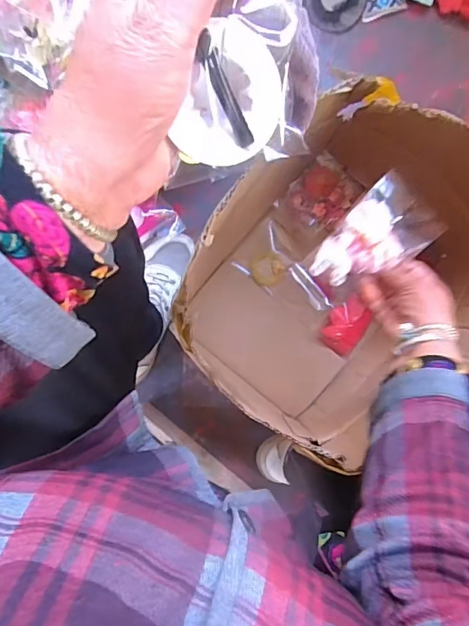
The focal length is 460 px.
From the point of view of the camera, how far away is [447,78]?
75.6cm

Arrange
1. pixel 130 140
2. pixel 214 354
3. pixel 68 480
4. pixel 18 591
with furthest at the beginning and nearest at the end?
pixel 214 354 → pixel 68 480 → pixel 130 140 → pixel 18 591

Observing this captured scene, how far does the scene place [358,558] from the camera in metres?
0.31

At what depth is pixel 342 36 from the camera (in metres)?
0.76

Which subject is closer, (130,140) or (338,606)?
(130,140)

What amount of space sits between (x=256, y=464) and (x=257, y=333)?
0.712 feet

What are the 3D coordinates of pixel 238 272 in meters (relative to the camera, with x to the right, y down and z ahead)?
(0.008, -0.063, 0.744)

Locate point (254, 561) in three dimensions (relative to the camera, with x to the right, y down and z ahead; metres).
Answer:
(0.010, 0.126, 0.224)

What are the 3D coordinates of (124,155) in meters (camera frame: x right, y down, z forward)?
(-0.047, -0.067, 0.209)

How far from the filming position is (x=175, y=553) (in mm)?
210

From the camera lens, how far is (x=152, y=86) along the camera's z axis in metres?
0.20

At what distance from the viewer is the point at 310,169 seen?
2.394ft

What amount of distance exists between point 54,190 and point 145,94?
5.5cm

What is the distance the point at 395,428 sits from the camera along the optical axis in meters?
0.37

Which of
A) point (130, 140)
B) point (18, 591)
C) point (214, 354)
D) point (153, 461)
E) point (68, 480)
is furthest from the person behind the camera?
point (214, 354)

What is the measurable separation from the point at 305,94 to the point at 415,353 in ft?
0.81

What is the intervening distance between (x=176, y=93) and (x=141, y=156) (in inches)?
1.19

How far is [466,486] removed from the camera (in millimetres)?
319

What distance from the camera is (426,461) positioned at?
33.3 centimetres

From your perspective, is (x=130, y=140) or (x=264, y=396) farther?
(x=264, y=396)

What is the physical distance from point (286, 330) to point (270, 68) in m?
0.53

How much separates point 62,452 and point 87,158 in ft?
0.73

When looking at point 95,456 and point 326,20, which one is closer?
point 95,456
